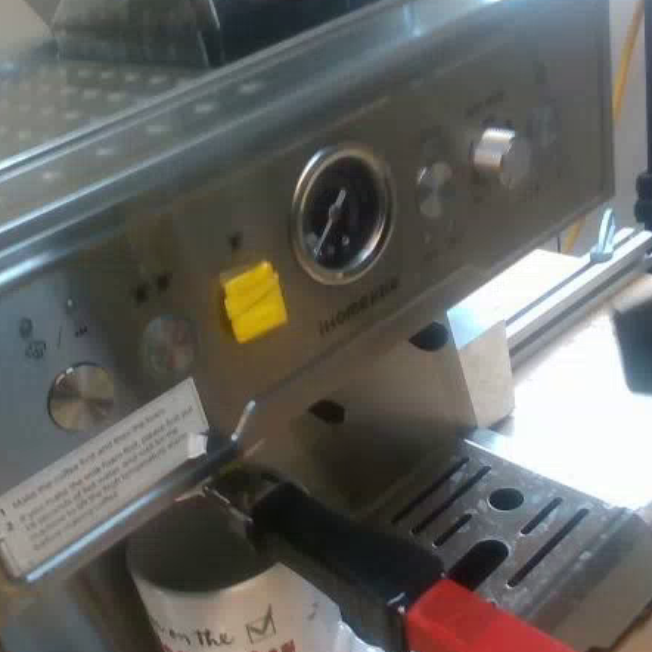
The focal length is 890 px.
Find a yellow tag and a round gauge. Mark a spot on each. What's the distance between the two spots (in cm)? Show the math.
Yellow tag: pixel (252, 300), depth ≈ 26.9 cm
Round gauge: pixel (342, 211), depth ≈ 28.9 cm
Difference across the image ≈ 4.1 cm
Depth difference = 28.9 − 26.9 = 2.0 cm
Straight-line distance = √(difference across the image² + depth difference²) = √(4.1² + 2.0²) = 4.6 cm
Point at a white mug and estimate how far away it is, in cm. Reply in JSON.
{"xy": [227, 648], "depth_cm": 35.2}
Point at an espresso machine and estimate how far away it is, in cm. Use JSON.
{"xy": [251, 241], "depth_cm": 26.5}
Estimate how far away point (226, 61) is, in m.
0.319
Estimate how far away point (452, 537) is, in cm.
46.3
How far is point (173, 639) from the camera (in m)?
0.360
